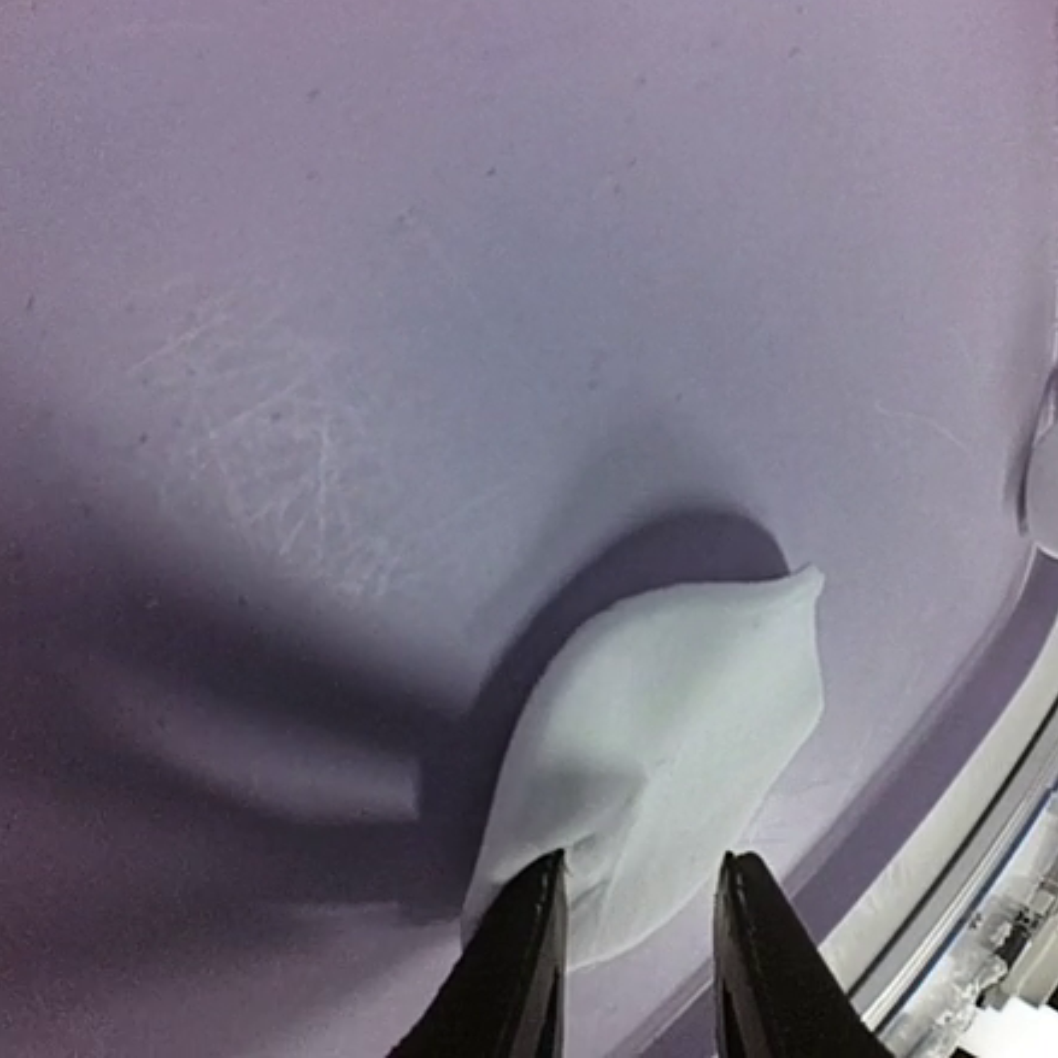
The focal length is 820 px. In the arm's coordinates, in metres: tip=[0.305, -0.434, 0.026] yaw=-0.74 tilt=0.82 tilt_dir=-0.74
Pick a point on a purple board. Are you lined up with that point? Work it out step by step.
Purple board: pixel (413, 285)
Going straight down, the gripper lands at: (611, 848)
Offset right in the picture ≈ -0.014 m
Offset up in the picture ≈ 0.073 m
Picture right, in the arm's axes = (cos(yaw), sin(yaw)) = (cos(-0.74), sin(-0.74)) = (0.738, -0.674)
Picture up, in the arm's axes = (-sin(yaw), cos(yaw)) = (0.674, 0.738)
Move = offset right × picture right + offset up × picture up = -0.014 × (0.738, -0.674) + 0.073 × (0.674, 0.738) = (0.039, 0.063) m
Goal = tip + move = (0.305, -0.434) + (0.039, 0.063) = (0.344, -0.371) m
Distance to move = √(0.039² + 0.063²) = 0.074 m
Lined up (within 0.02 m)? 0.074 ≥ 0.02, so no
